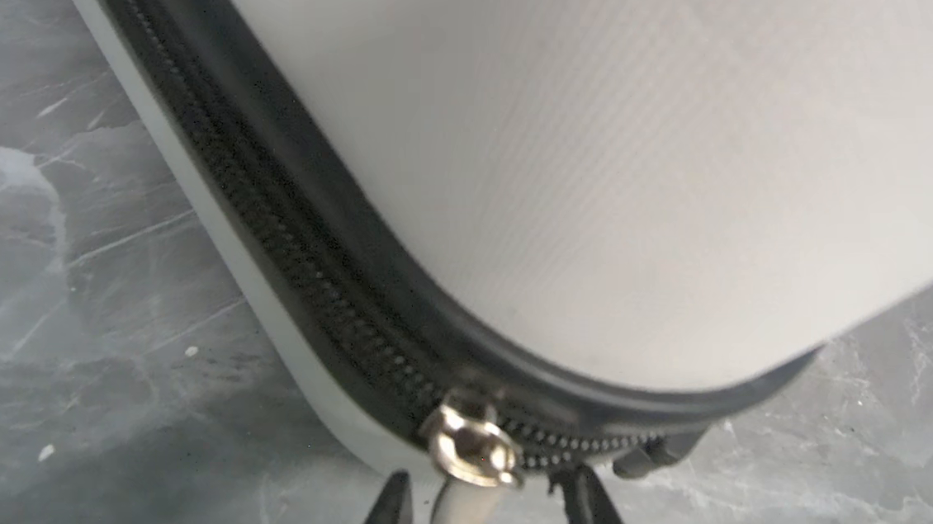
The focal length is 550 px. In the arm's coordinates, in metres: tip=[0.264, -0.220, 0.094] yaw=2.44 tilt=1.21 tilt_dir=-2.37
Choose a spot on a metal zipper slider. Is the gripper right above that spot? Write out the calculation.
Metal zipper slider: at (474, 455)
Going straight down, the gripper lands at: (490, 502)
Offset right in the image ~ -0.008 m
Offset up in the image ~ 0.000 m
Image right, in the arm's axes = (cos(yaw), sin(yaw)) = (cos(2.44), sin(2.44)) = (-0.764, 0.645)
Image up, in the arm's axes = (-sin(yaw), cos(yaw)) = (-0.645, -0.764)
Move = offset right * image right + offset up * image up = -0.008 * (-0.764, 0.645) + 0.000 * (-0.645, -0.764) = (0.006, -0.005) m
New position = tip + move = (0.264, -0.220) + (0.006, -0.005) = (0.270, -0.225) m
Length of the move = sqrt(0.006**2 + (-0.005)**2) = 0.008 m
Lined up (within 0.02 m)? 0.008 < 0.02, so yes
